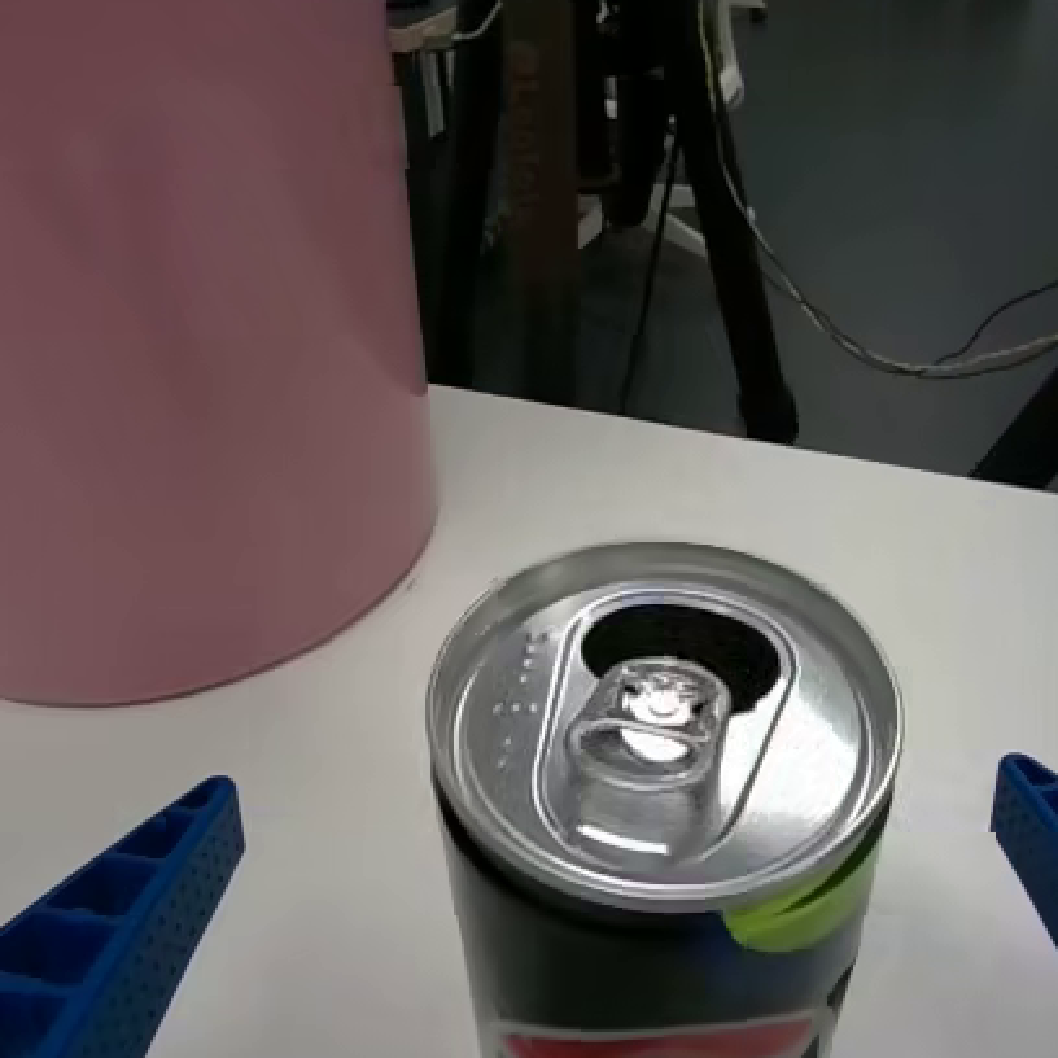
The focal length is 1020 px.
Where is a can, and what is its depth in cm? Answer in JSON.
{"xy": [662, 831], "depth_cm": 9.9}
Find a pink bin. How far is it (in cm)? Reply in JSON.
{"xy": [213, 392], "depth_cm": 20.8}
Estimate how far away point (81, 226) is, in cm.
17.8
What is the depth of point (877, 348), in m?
2.16
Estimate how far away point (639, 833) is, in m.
0.10
